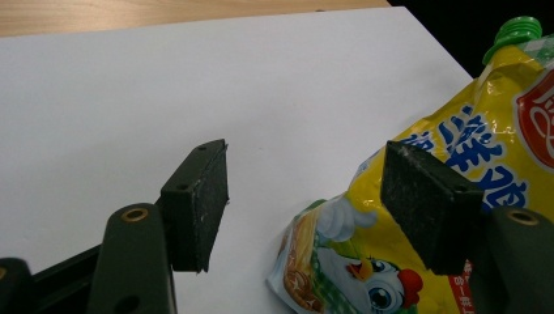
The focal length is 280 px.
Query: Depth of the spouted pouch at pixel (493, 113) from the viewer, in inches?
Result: about 4.7 in
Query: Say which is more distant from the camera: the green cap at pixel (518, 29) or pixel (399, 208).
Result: the green cap at pixel (518, 29)
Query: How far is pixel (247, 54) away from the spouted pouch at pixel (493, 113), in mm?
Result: about 252 mm
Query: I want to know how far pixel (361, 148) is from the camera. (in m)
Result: about 0.314 m
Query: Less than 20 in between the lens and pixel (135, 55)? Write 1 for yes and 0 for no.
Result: 1
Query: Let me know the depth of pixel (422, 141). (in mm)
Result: about 144 mm
